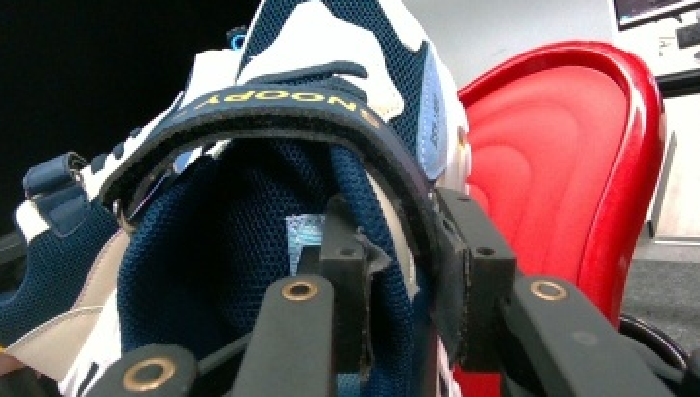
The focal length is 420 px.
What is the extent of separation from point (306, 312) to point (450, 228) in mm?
39

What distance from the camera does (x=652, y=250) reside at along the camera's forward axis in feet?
4.881

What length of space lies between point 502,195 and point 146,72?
115.7 cm

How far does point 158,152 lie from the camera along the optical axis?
89mm

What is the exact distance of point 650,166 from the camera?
181 millimetres

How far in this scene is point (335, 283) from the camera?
0.248 feet

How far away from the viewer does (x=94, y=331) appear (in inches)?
8.25

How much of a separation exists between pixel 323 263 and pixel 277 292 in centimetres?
1.0

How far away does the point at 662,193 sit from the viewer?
66.18 inches

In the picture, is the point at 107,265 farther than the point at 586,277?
Yes

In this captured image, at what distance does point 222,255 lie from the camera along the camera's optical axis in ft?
0.401

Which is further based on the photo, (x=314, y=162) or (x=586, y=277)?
(x=586, y=277)

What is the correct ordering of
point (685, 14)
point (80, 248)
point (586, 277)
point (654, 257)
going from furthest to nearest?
point (654, 257) → point (685, 14) → point (80, 248) → point (586, 277)

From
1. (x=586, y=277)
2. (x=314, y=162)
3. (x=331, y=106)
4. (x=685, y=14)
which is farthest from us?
(x=685, y=14)

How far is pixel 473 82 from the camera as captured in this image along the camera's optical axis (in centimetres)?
27.5

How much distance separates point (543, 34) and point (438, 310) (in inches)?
60.52

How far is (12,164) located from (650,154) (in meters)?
1.156

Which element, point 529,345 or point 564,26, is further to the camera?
point 564,26

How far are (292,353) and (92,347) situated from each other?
7.85 inches

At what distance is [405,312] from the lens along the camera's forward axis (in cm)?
8.8

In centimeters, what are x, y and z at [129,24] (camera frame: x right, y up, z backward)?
(-57.8, 45.7, -111.9)

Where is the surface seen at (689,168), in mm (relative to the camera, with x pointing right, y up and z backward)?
(1377, 122, -1659)

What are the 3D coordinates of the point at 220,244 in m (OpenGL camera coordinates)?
(-0.036, -0.013, -0.121)
